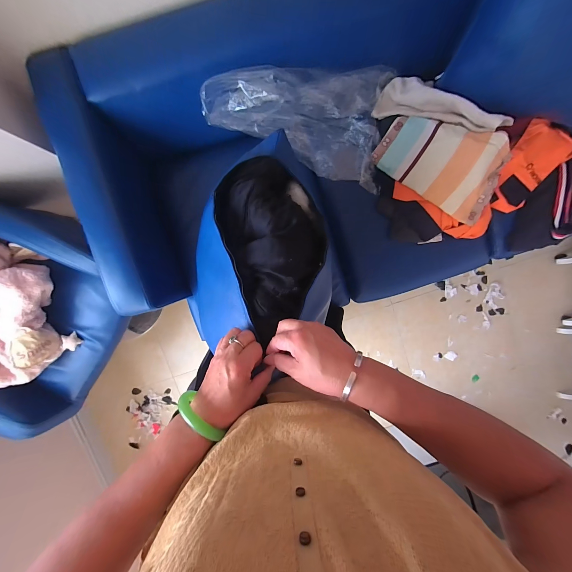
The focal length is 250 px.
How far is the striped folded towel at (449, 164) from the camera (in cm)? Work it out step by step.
Edges: (391, 122), (496, 186)
Real size ≈ 35.4 cm
Size in pixels = sqrt((496 - 391)^2 + (186 - 122)^2) = 123 px
Distance = focal length * real size / size in pixels = 250 * 35.4 / 123 = 72.0 cm
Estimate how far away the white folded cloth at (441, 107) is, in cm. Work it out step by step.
Edges: (375, 102), (513, 119)
Real size ≈ 39.1 cm
Size in pixels = sqrt((513 - 375)^2 + (119 - 102)^2) = 139 px
Distance = focal length * real size / size in pixels = 250 * 39.1 / 139 = 70.3 cm
